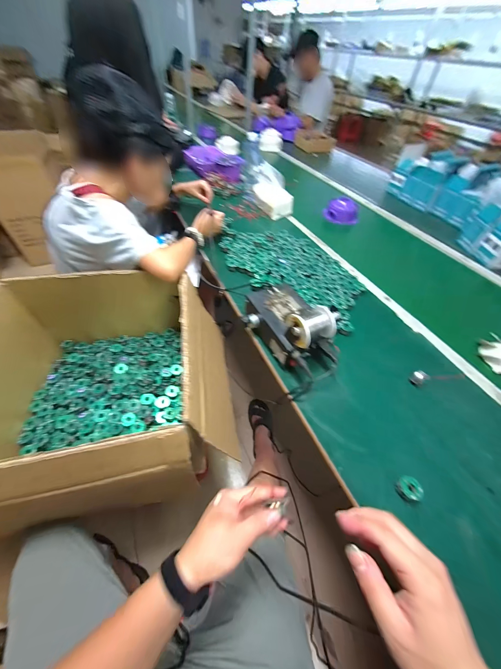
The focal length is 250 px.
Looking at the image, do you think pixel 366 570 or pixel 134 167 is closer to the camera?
pixel 366 570

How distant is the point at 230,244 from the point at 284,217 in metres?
0.332

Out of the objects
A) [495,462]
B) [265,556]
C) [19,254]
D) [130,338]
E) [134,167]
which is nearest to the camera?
[495,462]

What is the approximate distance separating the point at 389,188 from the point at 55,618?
6.234 ft

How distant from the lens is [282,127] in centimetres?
188.1

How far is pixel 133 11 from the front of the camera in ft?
3.222

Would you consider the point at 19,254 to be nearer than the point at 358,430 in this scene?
No

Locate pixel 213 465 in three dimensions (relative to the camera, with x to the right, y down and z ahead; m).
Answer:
(-0.171, 0.601, 1.136)

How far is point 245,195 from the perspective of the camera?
111.3 centimetres

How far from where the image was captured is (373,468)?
0.434 metres

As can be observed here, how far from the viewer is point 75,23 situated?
102.5 centimetres

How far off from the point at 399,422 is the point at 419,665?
13.55 inches

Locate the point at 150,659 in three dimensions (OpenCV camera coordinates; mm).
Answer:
(-100, 326, 248)

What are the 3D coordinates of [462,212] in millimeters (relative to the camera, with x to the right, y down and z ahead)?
(866, -498, 1008)

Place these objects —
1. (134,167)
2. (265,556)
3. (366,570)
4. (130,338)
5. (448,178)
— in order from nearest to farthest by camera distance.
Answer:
1. (366,570)
2. (265,556)
3. (134,167)
4. (130,338)
5. (448,178)

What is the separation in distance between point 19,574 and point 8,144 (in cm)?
217.5

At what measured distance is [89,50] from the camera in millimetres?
1067

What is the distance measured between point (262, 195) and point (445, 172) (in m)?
0.777

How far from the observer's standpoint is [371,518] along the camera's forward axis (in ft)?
0.851

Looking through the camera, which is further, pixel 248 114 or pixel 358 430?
pixel 248 114

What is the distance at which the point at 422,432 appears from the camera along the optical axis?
0.478m

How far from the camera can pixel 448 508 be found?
398mm

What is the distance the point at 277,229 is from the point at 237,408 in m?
0.876
